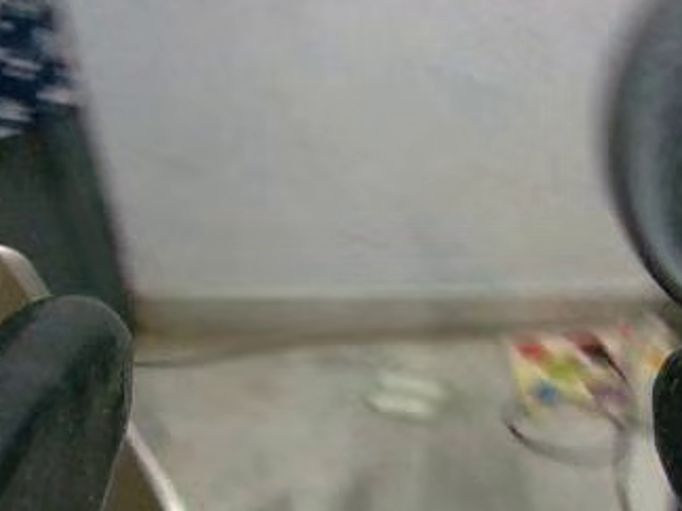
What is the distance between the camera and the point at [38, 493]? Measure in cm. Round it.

7 centimeters

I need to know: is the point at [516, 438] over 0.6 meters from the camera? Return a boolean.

true

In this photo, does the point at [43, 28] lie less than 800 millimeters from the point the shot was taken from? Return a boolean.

false

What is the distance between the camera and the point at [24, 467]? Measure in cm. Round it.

7 centimeters

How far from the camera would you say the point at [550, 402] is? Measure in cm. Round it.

130 centimeters

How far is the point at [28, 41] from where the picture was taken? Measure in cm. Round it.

108 centimeters

